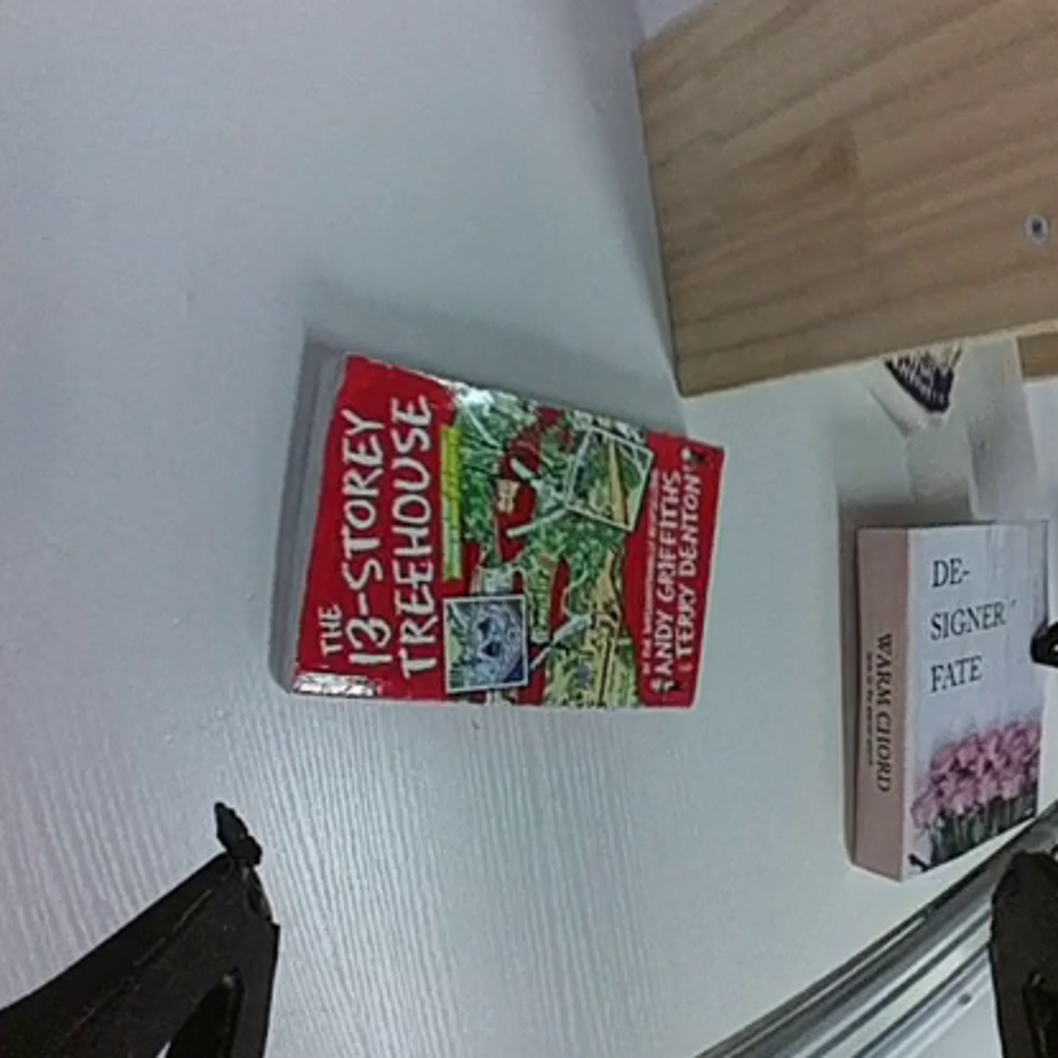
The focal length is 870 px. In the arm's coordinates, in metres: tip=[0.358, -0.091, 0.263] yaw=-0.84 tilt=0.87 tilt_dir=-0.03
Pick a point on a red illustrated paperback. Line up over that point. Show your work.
Red illustrated paperback: pixel (513, 546)
Where the gripper would land: (207, 687)
Offset right in the image ≈ 0.122 m
Offset up in the image ≈ 0.058 m
Image right, in the arm's axes = (cos(yaw), sin(yaw)) = (cos(-0.84), sin(-0.84)) = (0.667, -0.745)
Image up, in the arm's axes = (-sin(yaw), cos(yaw)) = (0.745, 0.667)
Move = offset right × image right + offset up × image up = 0.122 × (0.667, -0.745) + 0.058 × (0.745, 0.667) = (0.125, -0.052) m
Target = tip + move = (0.358, -0.091) + (0.125, -0.052) = (0.483, -0.143) m
Distance to move = √(0.125² + (-0.052)²) = 0.135 m
Lined up already (within 0.02 m)? 0.135 ≥ 0.02, so no
